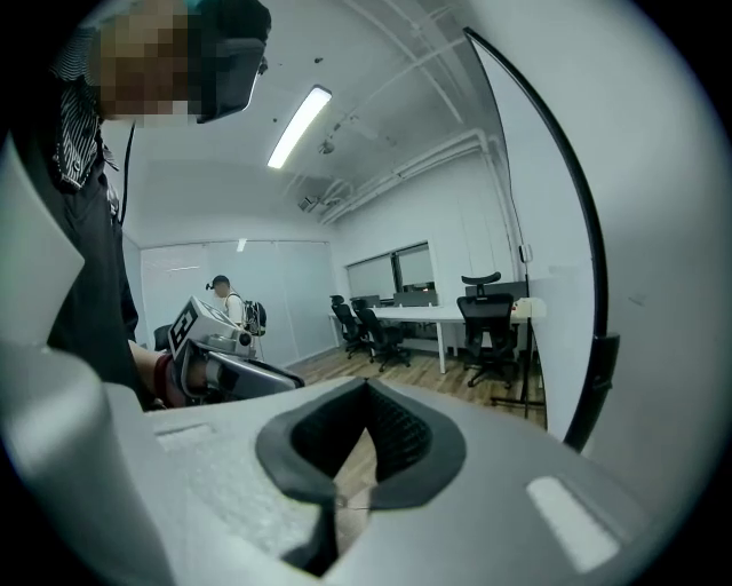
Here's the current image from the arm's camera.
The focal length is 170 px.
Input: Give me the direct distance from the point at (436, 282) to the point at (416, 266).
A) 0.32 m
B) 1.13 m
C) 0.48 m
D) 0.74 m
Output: C
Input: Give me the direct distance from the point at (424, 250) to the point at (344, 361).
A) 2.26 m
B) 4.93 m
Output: A
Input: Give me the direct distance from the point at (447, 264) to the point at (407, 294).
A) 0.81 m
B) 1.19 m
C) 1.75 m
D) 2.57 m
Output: A
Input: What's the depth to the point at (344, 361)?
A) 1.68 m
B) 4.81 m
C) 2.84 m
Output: C
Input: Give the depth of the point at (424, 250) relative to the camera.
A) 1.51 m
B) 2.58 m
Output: B
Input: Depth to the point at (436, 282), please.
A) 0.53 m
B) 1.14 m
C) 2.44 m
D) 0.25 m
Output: C
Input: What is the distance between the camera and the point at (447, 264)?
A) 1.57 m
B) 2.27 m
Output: B
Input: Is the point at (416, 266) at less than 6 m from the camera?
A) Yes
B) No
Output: A
